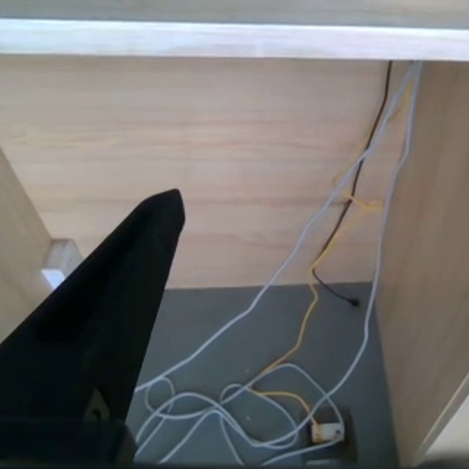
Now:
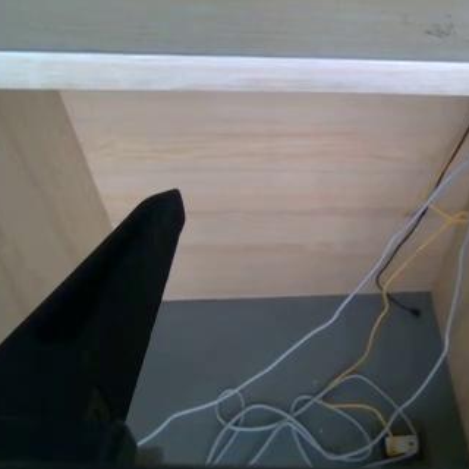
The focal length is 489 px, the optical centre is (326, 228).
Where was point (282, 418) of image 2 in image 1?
[209, 406]
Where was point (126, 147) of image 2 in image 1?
[41, 135]
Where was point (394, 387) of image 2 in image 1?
[322, 375]
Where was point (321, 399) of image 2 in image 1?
[251, 387]
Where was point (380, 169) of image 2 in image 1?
[298, 157]
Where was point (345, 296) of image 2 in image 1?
[284, 287]
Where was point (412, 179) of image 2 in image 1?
[332, 168]
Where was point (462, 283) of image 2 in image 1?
[389, 272]
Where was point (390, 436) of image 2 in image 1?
[315, 423]
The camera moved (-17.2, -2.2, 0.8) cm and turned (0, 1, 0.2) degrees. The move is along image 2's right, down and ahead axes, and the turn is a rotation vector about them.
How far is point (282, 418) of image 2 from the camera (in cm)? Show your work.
Match in image 1: (209, 406)
Lens distortion: small
Without the rotation = (209, 406) rotated by (0, -1, -0.2) degrees = (201, 407)
Parallax in x = 201 - 282 = -81 px
Pixels from centre = 201 - 326 = -125 px
Depth = (focal length * move right - pixels from centre * move ahead) / parallax = (489 * (-17.2) - (-125) * 0.8) / (-81) = (-8410.8 - (-100)) / (-81) = -8310.8 / (-81) = 102.6 cm
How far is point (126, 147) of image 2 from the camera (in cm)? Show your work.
Match in image 1: (41, 135)
Lens distortion: small
Without the rotation = (41, 135) rotated by (0, -1, -0.2) degrees = (29, 135)
Parallax in x = 29 - 126 = -97 px
Pixels from centre = 29 - 326 = -297 px
Depth = (focal length * move right - pixels from centre * move ahead) / parallax = (489 * (-17.2) - (-297) * 0.8) / (-97) = (-8410.8 - (-237.6)) / (-97) = -8173.2 / (-97) = 84.3 cm
